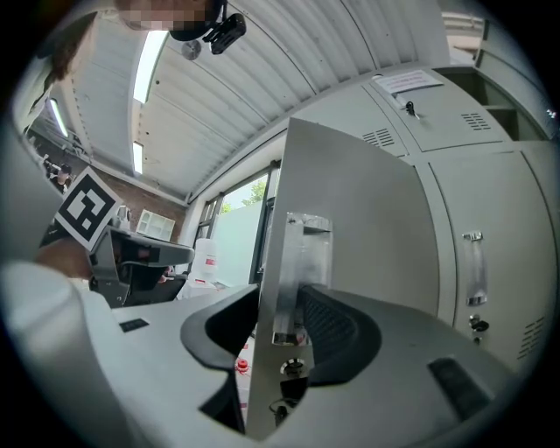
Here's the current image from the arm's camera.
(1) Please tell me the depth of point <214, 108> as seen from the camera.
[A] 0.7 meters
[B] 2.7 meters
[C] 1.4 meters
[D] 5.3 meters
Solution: C
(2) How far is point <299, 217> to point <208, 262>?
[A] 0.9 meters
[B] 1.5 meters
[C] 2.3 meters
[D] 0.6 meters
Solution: B
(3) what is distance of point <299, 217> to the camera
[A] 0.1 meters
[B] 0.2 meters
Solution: A
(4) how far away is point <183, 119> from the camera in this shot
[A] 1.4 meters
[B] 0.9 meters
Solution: A
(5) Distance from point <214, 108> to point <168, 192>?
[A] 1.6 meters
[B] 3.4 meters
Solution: B
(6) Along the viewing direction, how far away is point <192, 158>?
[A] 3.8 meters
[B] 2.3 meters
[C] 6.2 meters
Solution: B
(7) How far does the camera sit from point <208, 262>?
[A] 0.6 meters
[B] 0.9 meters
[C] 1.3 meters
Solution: C
